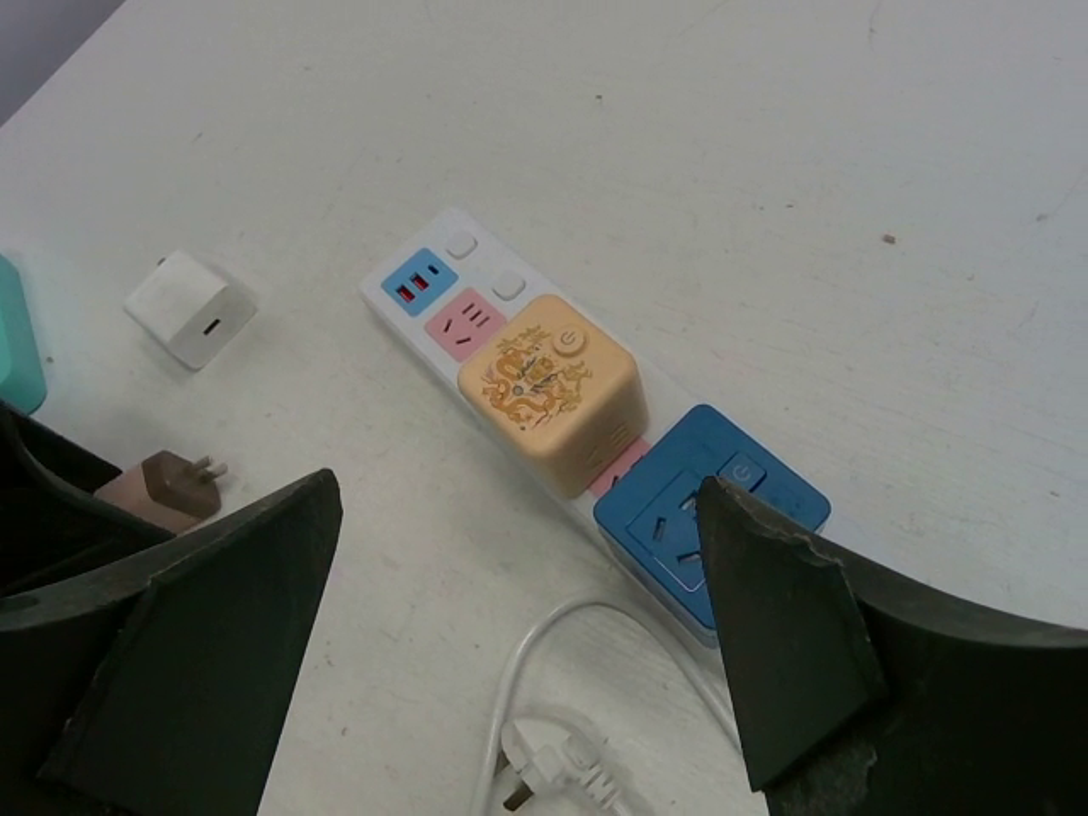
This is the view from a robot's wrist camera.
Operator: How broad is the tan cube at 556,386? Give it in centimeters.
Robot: 7.1 centimeters
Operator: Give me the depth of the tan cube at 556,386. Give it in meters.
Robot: 0.256 meters, roughly.
